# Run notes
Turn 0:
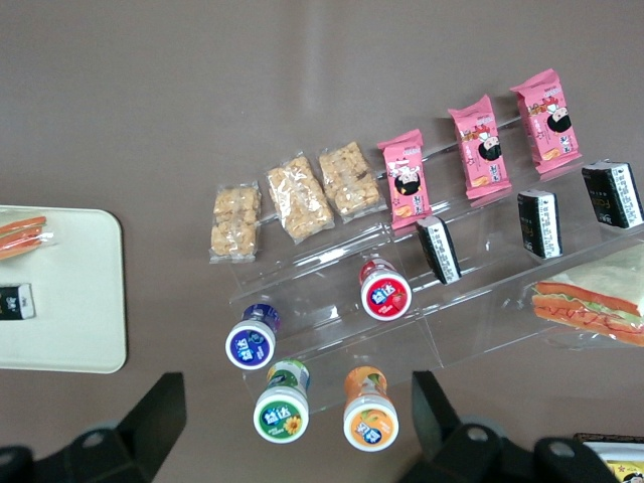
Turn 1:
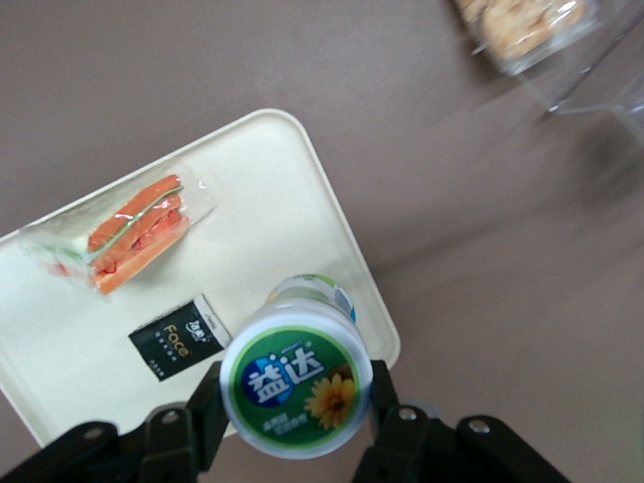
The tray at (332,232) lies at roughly 0.351 meters from the camera.
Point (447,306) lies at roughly 0.365 meters from the camera.
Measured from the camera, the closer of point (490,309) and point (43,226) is point (43,226).
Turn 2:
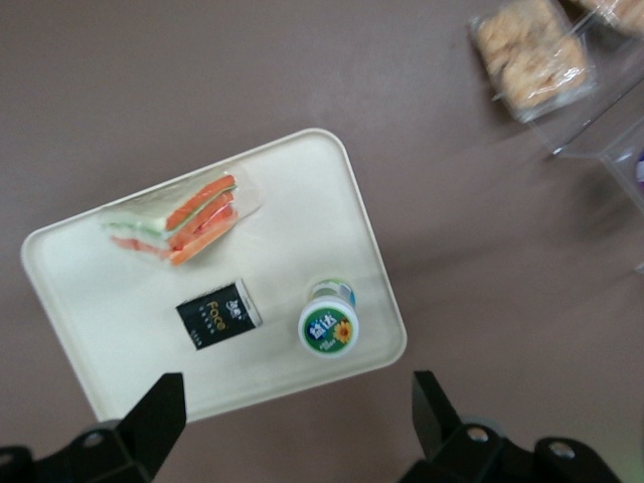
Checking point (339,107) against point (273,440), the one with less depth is point (339,107).
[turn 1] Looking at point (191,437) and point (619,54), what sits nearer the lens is point (191,437).
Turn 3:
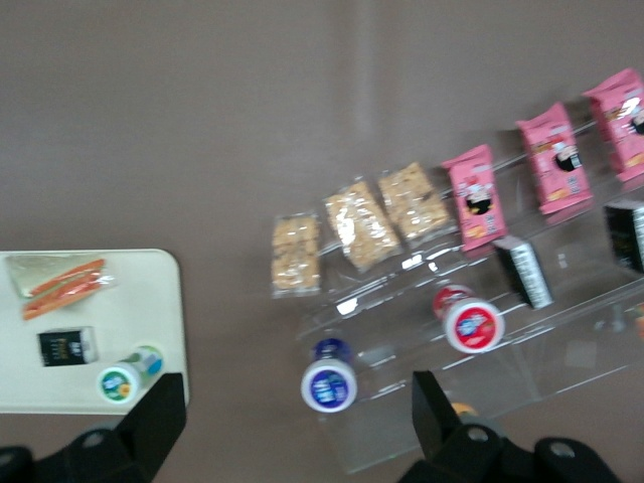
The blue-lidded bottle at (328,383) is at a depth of 0.408 meters.
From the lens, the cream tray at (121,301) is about 0.595 meters away.
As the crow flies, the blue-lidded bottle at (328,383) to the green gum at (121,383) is 0.305 meters.
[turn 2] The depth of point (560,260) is 0.402 meters.
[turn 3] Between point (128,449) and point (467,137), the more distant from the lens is point (467,137).
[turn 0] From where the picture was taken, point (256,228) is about 0.552 meters away.
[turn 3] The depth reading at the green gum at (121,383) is 0.521 meters.
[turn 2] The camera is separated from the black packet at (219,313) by 0.403 meters.
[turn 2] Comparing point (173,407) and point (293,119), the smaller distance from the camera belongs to point (173,407).
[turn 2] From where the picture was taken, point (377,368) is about 0.428 meters away.
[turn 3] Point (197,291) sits 0.586 meters from the camera.
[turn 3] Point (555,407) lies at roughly 0.567 meters from the camera.
